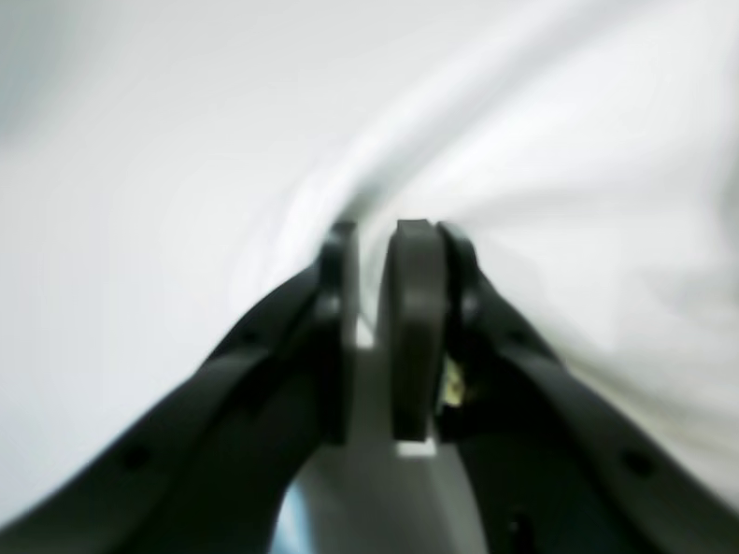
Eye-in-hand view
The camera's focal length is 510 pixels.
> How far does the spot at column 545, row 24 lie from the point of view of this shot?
4.5 inches.
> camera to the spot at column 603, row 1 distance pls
4.4 inches.
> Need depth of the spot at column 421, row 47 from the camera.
4.6 inches.
